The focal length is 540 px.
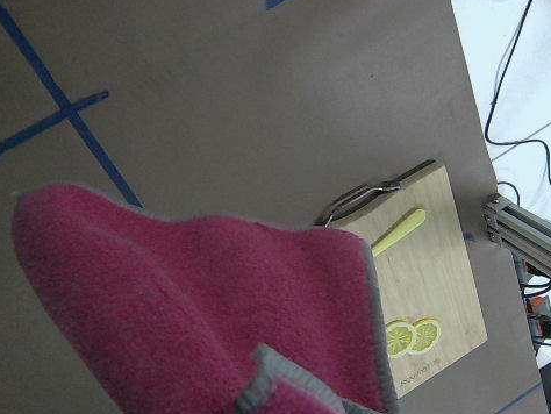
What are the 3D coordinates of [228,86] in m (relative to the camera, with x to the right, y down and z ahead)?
(-0.046, -0.119, 0.533)

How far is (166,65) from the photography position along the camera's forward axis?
0.505 m

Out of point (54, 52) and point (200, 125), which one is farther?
point (200, 125)

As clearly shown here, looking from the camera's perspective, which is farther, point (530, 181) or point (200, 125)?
point (530, 181)

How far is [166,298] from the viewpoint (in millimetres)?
185

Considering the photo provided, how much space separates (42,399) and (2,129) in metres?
0.300

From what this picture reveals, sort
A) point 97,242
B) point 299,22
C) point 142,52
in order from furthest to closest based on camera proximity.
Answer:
point 299,22, point 142,52, point 97,242

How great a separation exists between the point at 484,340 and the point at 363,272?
663mm

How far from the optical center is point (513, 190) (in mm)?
881

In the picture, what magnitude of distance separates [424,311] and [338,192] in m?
0.237

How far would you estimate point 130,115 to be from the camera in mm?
512

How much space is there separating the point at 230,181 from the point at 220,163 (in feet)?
0.081

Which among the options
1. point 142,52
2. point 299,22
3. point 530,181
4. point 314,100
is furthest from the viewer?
point 530,181

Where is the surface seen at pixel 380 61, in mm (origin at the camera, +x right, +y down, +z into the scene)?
(114, -159, 581)

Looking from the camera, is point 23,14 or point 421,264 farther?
point 421,264

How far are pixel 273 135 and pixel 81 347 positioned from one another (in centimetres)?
41.6

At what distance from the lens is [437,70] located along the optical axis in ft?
2.006

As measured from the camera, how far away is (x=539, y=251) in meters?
0.651

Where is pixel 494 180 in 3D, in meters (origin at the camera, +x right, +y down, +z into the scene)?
(0.292, -0.035, 0.710)

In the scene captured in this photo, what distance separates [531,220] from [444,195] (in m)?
0.111

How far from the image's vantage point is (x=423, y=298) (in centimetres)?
73.2

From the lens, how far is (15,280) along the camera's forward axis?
1.757 feet

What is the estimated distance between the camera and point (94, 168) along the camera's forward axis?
520mm
